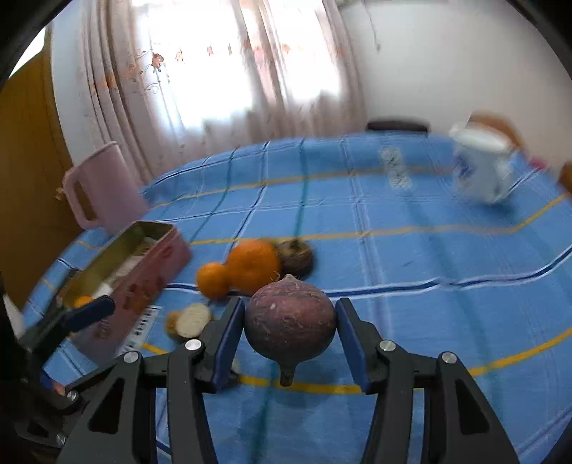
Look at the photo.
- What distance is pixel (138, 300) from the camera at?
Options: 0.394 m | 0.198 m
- 0.198 m
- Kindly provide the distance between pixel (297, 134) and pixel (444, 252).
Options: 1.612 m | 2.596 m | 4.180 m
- 1.612 m
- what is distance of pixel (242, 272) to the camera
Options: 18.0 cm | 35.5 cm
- 18.0 cm
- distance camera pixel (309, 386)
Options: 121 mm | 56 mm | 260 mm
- 121 mm
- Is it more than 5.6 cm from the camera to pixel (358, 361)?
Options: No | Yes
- Yes
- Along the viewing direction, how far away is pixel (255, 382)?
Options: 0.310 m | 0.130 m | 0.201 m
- 0.130 m
